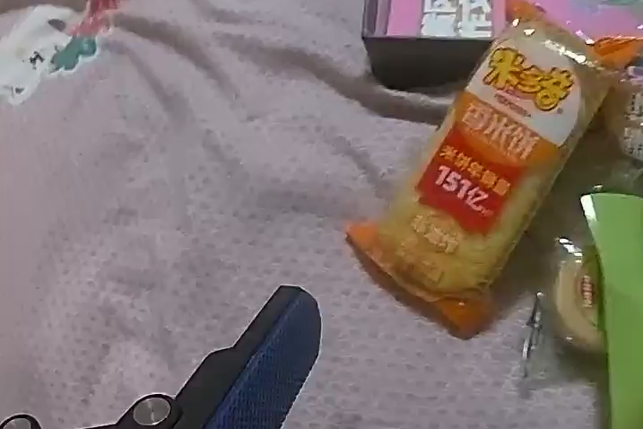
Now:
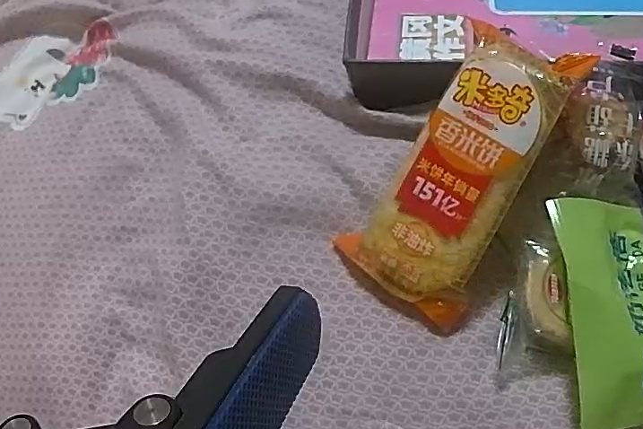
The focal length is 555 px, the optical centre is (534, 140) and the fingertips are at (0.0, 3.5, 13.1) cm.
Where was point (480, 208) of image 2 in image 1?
[509, 202]
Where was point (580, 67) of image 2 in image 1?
[623, 52]
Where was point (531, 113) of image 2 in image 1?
[570, 100]
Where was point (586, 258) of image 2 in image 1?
[623, 258]
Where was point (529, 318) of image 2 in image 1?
[558, 322]
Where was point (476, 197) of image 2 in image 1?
[506, 190]
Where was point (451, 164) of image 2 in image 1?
[479, 152]
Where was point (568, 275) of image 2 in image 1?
[602, 276]
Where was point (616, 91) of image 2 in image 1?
out of view
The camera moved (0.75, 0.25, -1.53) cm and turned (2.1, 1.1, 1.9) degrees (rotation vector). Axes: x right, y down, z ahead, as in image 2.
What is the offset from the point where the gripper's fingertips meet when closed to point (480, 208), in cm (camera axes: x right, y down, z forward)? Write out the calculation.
Same point in image 1: (509, 202)
Lens distortion: small
With the camera's turn undone = (509, 202) rotated by (-2.1, -1.1, -1.9) degrees = (501, 224)
Disparity in x = 501 − 480 = 21 px
Pixels from centre = 501 − 534 = -33 px
Depth = (focal length × move right − pixels from centre × move ahead) / disparity = (555 × 0.75 − (-33) × (-1.53)) / 21 = (416.25 − 50.49) / 21 = 365.76 / 21 = 17.4 cm
Right of the camera = (x − centre x) × depth / focal length = (480 − 534) × 17.4 / 555 = -1.7 cm
Down from the camera = (y − centre y) × depth / focal length = (208 − 140) × 17.4 / 555 = 2.1 cm
From the fingertips = (right, down, depth) − fingertips = (-1.7, 2.1, 17.4) − (0.0, 3.5, 13.1) = (-1.7, -1.4, 4.3) cm
Between the fingers? no
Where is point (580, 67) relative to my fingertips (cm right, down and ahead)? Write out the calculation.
Same point in image 1: (623, 52)
Lens distortion: small
With the camera's turn undone = (623, 52) rotated by (-2.1, -1.1, -1.9) degrees = (609, 70)
Disparity in x = 609 − 580 = 29 px
Pixels from centre = 609 − 534 = 75 px
Depth = (focal length × move right − pixels from centre × move ahead) / disparity = (555 × 0.75 − 75 × (-1.53)) / 29 = (416.25 − (-114.75)) / 29 = 531 / 29 = 18.3 cm
Right of the camera = (x − centre x) × depth / focal length = (580 − 534) × 18.3 / 555 = 1.5 cm
Down from the camera = (y − centre y) × depth / focal length = (67 − 140) × 18.3 / 555 = -2.4 cm
From the fingertips = (right, down, depth) − fingertips = (1.5, -2.4, 18.3) − (0.0, 3.5, 13.1) = (1.5, -5.9, 5.2) cm
Between the fingers? no
